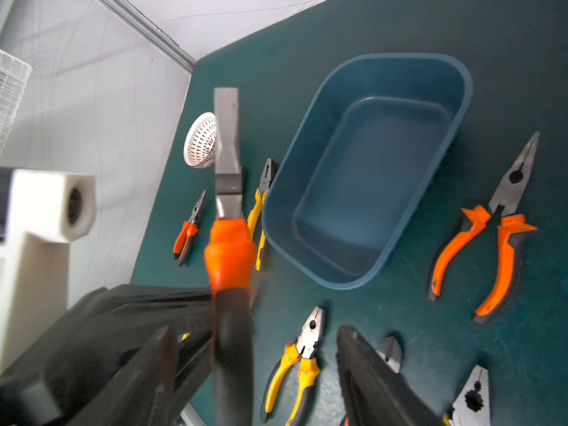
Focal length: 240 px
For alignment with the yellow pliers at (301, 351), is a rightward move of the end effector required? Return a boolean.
true
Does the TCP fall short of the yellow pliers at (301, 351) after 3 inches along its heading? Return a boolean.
true
